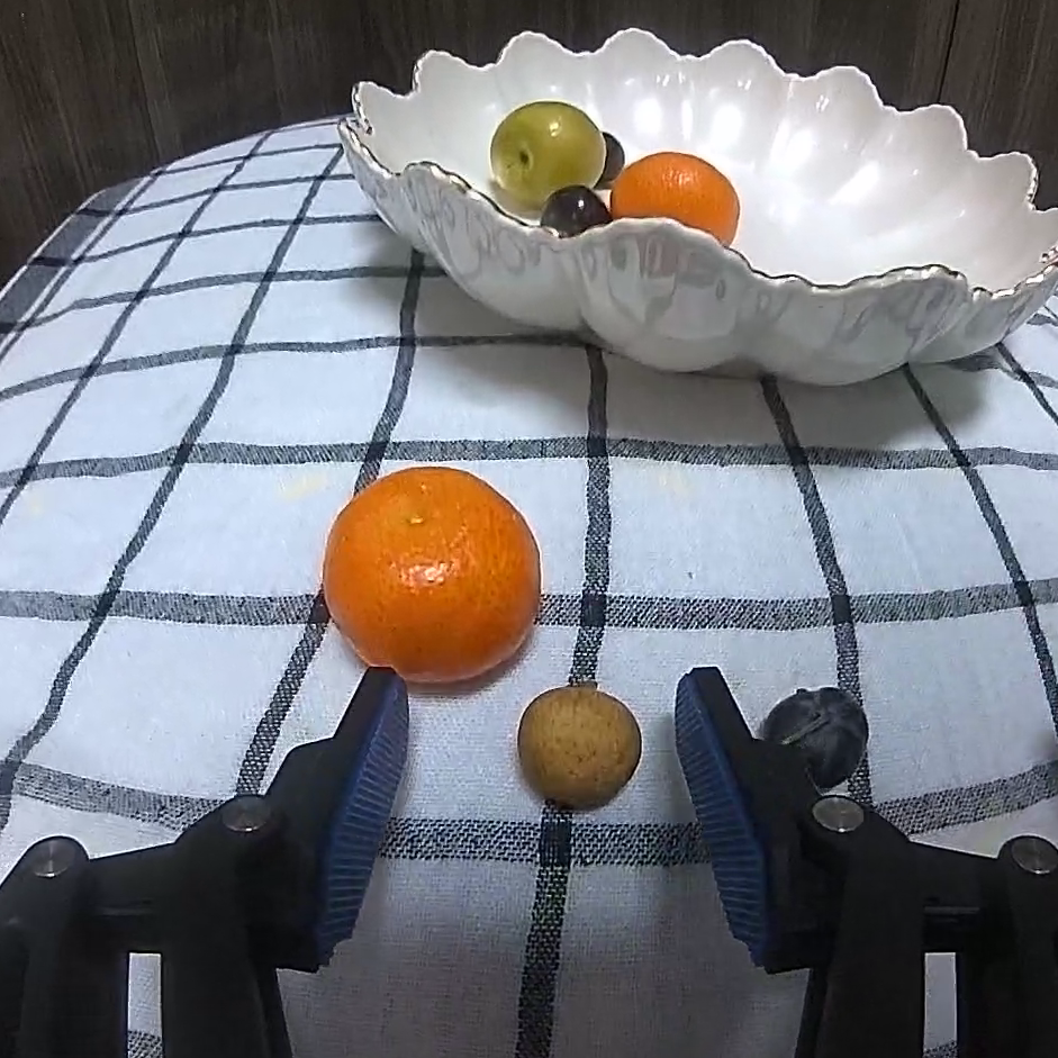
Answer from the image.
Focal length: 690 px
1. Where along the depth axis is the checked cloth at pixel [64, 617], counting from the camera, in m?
I'd say 0.148 metres.
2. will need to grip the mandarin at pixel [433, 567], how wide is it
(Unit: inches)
Probably around 1.7 inches.
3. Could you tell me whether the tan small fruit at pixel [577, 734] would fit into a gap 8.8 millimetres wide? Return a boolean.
False
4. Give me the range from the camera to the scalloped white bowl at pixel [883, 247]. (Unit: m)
I'd estimate 0.271 metres.
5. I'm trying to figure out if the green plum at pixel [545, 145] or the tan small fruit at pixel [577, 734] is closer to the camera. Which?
The tan small fruit sits closer.
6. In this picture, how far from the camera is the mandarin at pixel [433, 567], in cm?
It's about 12.6 centimetres away.
